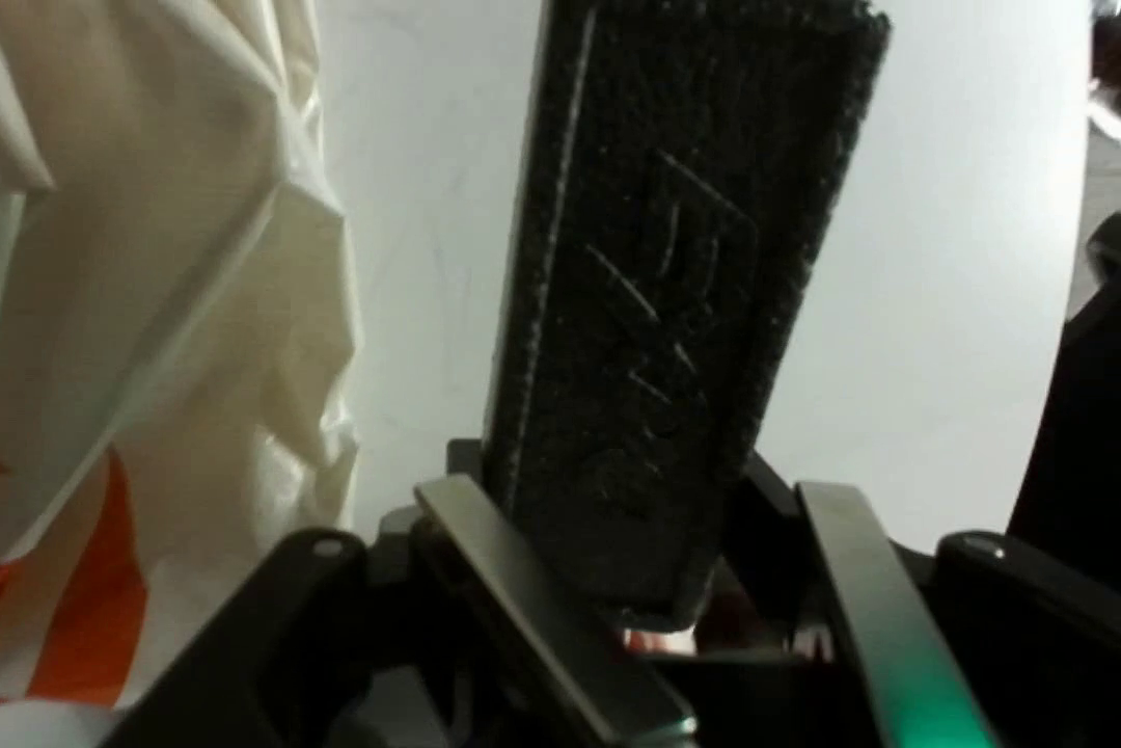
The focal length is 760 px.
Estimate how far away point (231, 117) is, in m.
0.180
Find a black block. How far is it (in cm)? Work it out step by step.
Position in the image: (675, 259)
Opposite edges: (513, 242), (791, 329)
Apparent span = √((791 − 513)² + (329 − 242)²) = 291 px
Actual span ≈ 5.3 cm
Depth = focal length × actual span ÷ apparent span = 760 × 5.3 ÷ 291 = 13.8 cm
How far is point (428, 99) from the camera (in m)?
0.222
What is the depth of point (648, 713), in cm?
7.3
